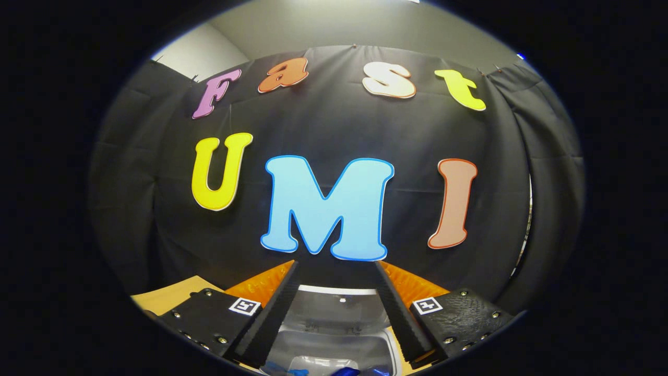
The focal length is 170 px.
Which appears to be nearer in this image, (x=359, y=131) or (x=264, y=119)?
(x=359, y=131)

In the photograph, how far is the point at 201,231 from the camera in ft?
1.54

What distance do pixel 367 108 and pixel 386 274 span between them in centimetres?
46.4

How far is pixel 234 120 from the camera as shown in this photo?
47.7 centimetres

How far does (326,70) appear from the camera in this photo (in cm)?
44.6

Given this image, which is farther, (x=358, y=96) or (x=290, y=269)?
(x=358, y=96)

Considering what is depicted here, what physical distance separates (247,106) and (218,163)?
0.26 m

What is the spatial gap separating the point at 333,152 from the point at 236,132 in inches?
14.45

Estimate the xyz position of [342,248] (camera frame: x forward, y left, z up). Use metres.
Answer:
(0.395, -0.017, -0.159)

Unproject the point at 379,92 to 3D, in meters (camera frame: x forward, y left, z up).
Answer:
(0.413, -0.135, 0.354)

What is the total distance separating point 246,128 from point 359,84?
1.354ft

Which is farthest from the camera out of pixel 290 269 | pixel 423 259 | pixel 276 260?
pixel 276 260

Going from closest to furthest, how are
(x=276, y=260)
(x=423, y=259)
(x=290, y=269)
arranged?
1. (x=290, y=269)
2. (x=423, y=259)
3. (x=276, y=260)

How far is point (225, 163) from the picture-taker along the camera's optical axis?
46.5 cm

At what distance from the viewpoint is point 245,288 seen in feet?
0.28

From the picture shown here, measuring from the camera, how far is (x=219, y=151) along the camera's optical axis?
47.2cm

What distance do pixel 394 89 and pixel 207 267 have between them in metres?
1.03

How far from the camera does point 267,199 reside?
0.44 m

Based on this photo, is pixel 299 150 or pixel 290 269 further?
pixel 299 150

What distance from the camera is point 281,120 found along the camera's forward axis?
45.0 centimetres

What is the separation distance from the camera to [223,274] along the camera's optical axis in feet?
1.52

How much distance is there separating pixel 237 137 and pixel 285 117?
18.3 cm

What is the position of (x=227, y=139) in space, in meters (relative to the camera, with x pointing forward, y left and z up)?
(0.467, 0.379, 0.212)
